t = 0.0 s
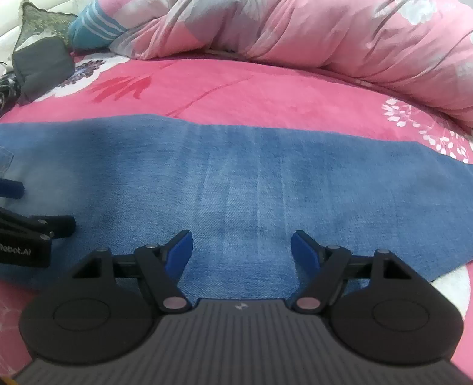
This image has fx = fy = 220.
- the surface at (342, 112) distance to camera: 24.5 cm
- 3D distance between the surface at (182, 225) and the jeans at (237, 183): 5.0 cm
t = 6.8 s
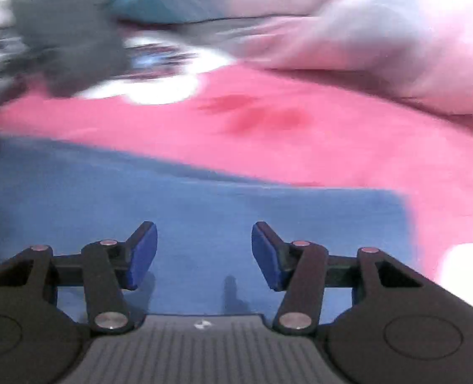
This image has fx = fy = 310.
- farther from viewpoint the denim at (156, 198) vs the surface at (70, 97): The surface at (70, 97)
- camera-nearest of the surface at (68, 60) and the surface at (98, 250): The surface at (98, 250)
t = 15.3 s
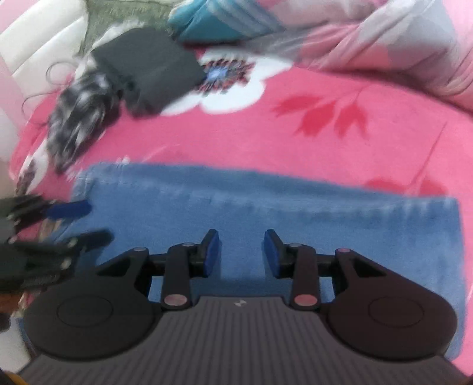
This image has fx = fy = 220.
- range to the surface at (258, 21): 31.4 cm
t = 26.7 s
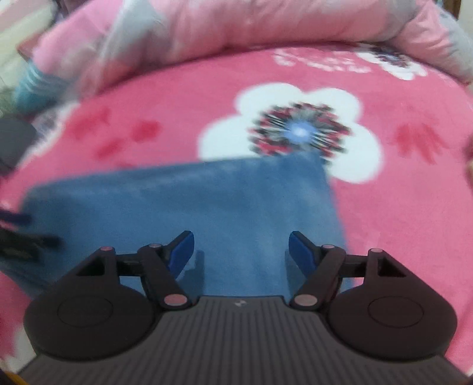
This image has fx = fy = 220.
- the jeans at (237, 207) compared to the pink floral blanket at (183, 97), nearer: The jeans
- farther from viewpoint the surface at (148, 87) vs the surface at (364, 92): The surface at (148, 87)
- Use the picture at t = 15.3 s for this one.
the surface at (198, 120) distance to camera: 31.4 cm
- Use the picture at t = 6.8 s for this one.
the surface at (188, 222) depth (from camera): 26.7 cm
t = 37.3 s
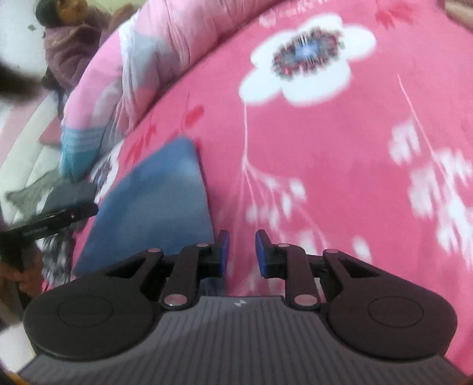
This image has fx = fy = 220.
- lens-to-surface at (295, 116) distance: 26.5 cm
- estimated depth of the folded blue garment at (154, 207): 26.7 cm
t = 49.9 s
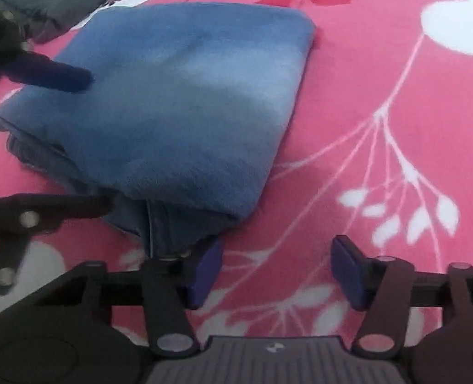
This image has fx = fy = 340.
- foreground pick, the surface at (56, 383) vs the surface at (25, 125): The surface at (56, 383)
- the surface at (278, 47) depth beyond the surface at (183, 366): 18.5 cm
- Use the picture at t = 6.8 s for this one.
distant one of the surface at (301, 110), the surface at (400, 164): The surface at (301, 110)
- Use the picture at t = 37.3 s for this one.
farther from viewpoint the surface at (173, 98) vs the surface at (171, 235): The surface at (173, 98)
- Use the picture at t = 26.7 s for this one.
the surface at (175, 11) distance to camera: 32.5 cm
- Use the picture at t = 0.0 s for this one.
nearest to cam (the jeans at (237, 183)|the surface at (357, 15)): The jeans at (237, 183)
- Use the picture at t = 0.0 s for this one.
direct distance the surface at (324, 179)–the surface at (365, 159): 5.4 cm
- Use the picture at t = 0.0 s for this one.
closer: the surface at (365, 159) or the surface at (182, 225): The surface at (182, 225)
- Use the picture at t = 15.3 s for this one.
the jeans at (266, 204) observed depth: 20.6 cm
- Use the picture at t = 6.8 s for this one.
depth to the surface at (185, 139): 35.1 cm
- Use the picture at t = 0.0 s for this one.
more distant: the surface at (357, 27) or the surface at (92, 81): The surface at (92, 81)
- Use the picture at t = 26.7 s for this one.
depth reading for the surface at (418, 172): 22.4 cm
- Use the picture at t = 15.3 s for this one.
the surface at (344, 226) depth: 18.2 cm
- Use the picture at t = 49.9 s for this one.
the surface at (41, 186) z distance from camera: 26.2 cm
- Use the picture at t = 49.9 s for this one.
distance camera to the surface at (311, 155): 21.9 cm
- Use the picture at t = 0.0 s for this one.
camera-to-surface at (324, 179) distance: 17.0 cm
